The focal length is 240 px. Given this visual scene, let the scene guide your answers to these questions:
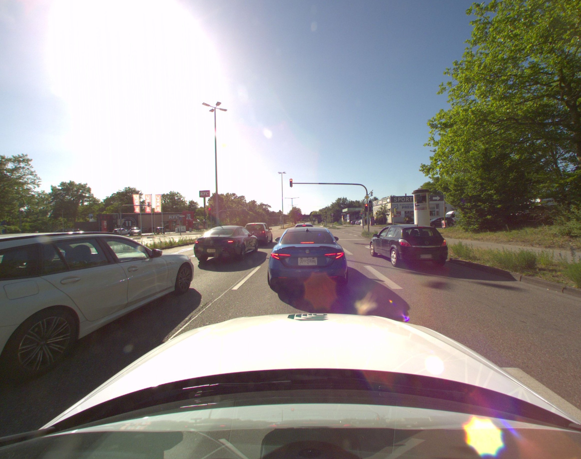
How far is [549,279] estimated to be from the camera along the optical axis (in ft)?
17.3

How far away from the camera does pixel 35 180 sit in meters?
24.5

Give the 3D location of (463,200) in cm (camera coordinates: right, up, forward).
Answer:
(1148, 188, 1532)

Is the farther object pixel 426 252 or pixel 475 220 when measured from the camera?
pixel 475 220

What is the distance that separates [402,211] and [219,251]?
5299 centimetres

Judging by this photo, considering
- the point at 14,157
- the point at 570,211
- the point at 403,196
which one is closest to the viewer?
the point at 570,211

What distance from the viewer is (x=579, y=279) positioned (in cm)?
471

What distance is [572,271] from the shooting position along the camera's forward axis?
4.72 m

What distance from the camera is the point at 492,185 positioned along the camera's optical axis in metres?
12.9

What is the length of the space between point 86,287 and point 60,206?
3884 inches

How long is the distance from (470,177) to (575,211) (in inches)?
288

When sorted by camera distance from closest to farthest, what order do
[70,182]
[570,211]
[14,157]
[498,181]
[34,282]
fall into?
[34,282] < [570,211] < [498,181] < [14,157] < [70,182]

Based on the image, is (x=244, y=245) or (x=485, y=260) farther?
(x=244, y=245)

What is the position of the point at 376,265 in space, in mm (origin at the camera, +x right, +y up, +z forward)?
(3080, -1237, 8461)

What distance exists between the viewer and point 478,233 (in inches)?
569

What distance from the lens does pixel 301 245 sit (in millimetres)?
5154

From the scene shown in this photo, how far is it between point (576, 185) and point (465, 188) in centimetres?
498

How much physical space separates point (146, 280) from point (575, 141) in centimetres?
1826

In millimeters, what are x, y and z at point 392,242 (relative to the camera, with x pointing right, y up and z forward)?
(3597, -428, 8325)

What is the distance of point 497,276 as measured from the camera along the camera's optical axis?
21.0 ft

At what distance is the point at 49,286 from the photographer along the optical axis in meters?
2.82

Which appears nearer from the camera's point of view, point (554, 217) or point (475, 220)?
point (554, 217)

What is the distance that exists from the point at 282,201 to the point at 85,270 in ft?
195
